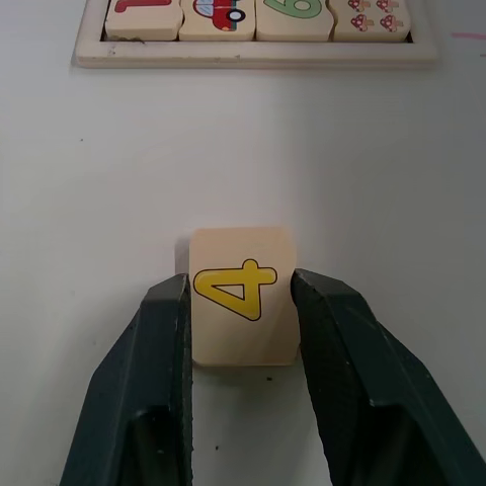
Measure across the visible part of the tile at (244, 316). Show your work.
Actual size ≈ 3.4 cm
Edges: (241, 228), (246, 366)
Size in pixels = sqrt((246 - 241)^2 + (366 - 228)^2) = 138 px
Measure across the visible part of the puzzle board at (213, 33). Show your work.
Actual size ≈ 13.0 cm
Edges: (78, 33), (431, 33)
Size in pixels = 431 - 78 = 353 px
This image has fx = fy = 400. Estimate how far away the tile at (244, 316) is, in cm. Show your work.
Distance from the camera = focal length * actual size / size in pixels = 400 * 3.4 / 138 = 9.9 cm
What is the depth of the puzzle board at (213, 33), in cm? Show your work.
Distance from the camera = focal length * actual size / size in pixels = 400 * 13.0 / 353 = 14.7 cm
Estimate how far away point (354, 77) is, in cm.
13.6
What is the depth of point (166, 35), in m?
0.142
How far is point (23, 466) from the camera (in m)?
0.084
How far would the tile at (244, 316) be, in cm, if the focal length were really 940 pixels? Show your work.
Distance from the camera = focal length * actual size / size in pixels = 940 * 3.4 / 138 = 23.2 cm
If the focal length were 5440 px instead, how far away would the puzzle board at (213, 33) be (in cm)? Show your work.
Distance from the camera = focal length * actual size / size in pixels = 5440 * 13.0 / 353 = 200.3 cm
